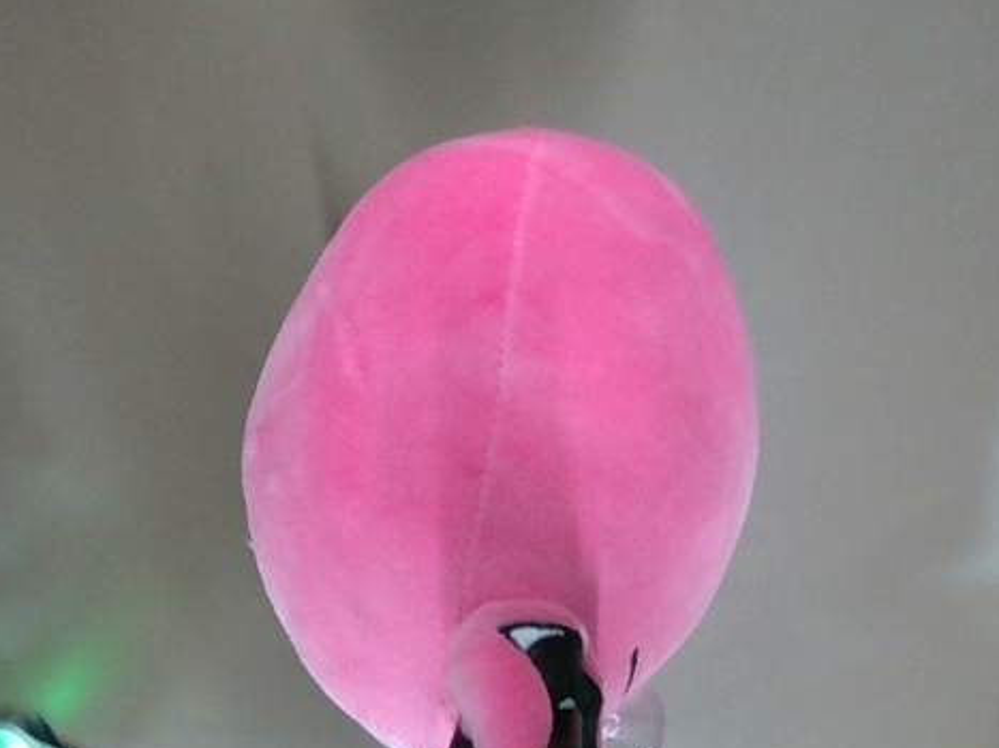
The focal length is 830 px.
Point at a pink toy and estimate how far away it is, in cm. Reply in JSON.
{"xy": [501, 428], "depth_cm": 16.7}
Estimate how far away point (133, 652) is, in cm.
78.2
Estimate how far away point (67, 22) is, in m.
0.471
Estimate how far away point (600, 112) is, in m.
0.480
